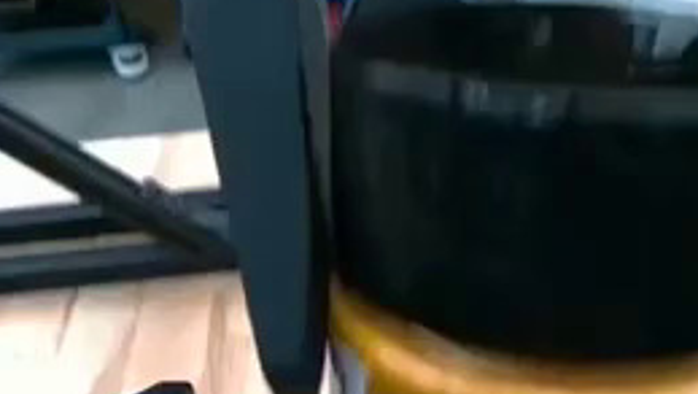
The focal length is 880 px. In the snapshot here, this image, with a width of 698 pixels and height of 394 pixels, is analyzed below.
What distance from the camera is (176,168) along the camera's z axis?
2.247ft

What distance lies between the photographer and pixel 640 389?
0.208ft

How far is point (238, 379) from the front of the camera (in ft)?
1.612

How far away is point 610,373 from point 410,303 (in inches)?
0.65

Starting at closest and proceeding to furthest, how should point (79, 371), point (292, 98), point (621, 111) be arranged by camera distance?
point (621, 111) → point (292, 98) → point (79, 371)

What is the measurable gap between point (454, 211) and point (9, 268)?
0.560 metres

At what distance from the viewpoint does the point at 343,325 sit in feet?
0.253

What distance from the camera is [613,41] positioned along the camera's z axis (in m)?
0.088

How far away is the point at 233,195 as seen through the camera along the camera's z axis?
82 millimetres

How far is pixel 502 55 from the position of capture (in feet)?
0.280

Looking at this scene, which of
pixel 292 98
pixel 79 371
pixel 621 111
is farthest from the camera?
pixel 79 371

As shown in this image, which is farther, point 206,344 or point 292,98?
point 206,344

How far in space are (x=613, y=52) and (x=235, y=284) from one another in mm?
491

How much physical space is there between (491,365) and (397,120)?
20 millimetres

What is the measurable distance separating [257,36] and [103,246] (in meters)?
0.524

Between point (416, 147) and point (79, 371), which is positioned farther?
point (79, 371)

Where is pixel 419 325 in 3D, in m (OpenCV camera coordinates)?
(0.006, 0.010, 0.070)

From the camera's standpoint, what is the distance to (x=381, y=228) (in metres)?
0.071

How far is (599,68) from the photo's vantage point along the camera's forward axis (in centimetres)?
8.2

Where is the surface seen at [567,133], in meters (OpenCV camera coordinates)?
(0.015, -0.004, 0.060)

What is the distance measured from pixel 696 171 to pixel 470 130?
16mm

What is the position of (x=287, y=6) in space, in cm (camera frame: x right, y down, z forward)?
(-0.6, -1.8, 8.6)
